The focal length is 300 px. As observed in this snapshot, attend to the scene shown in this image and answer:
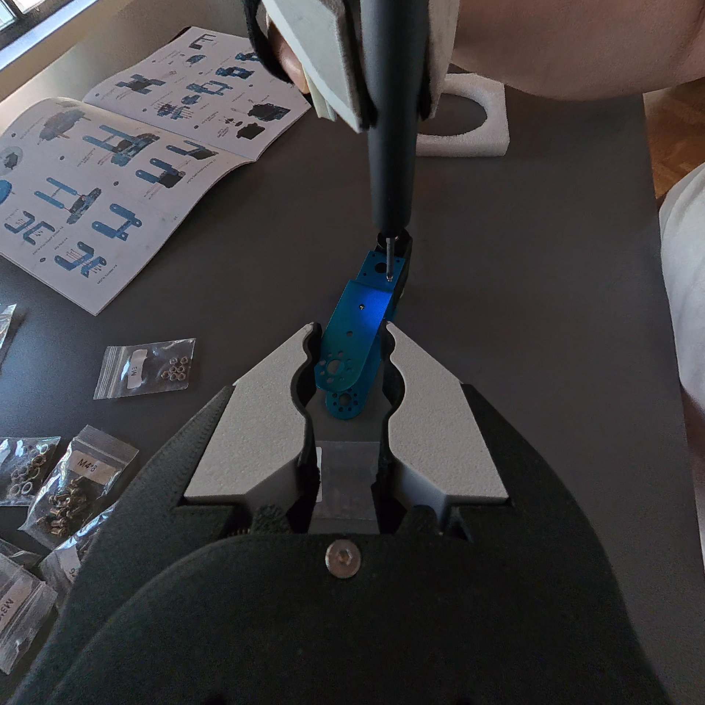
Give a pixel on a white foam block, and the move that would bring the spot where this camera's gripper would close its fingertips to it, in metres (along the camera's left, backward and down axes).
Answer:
(465, 118), offset (-0.115, -0.146, -0.222)

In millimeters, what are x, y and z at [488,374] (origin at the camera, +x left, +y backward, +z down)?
(-88, -191, 14)

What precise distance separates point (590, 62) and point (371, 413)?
30.2 cm

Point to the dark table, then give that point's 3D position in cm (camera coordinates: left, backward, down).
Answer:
[534,305], at (-12.9, -20.9, -3.3)

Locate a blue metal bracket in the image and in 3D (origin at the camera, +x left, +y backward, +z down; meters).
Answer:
(358, 324), at (-0.003, -0.151, -0.014)

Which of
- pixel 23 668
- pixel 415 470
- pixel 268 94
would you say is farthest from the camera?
pixel 268 94

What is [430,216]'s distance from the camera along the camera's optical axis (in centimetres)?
25.1

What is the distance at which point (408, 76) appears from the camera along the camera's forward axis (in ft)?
0.263

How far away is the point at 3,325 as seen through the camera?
0.775 ft

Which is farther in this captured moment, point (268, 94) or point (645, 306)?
point (268, 94)

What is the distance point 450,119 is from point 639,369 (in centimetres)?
28.5

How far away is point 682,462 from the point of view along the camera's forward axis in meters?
0.162

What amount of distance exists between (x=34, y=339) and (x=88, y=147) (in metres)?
0.219

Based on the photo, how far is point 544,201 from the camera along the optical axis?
249mm

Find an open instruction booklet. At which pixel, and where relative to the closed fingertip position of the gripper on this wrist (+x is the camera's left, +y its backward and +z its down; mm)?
[114,152], offset (241, -147, -188)

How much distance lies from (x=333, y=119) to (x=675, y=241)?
24.1 cm

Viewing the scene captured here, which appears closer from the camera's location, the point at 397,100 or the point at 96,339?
the point at 397,100

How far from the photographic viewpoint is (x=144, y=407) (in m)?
0.199

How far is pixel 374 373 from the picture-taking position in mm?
188

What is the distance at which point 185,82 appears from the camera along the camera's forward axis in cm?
37.5

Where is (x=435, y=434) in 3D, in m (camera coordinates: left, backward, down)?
(-0.022, -0.078, 0.021)

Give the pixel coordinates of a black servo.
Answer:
(402, 248)
